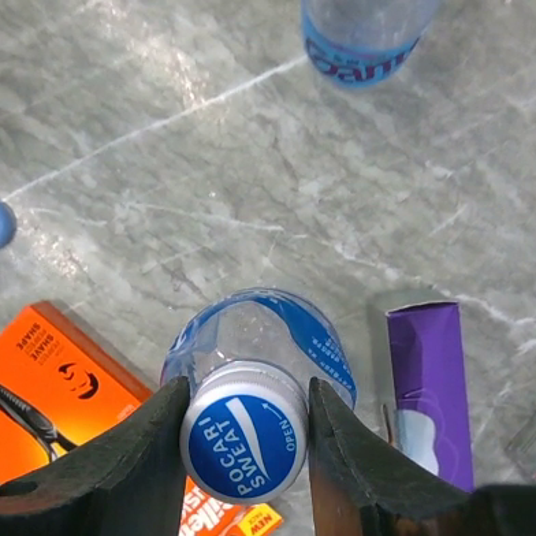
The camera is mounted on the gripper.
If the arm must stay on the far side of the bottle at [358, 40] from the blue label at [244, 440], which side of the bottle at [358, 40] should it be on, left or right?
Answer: right
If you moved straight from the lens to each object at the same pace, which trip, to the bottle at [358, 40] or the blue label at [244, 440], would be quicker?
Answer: the blue label
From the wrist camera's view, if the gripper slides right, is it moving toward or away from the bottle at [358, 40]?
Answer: toward
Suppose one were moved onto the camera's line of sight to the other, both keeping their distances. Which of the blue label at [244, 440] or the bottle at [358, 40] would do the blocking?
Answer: the blue label
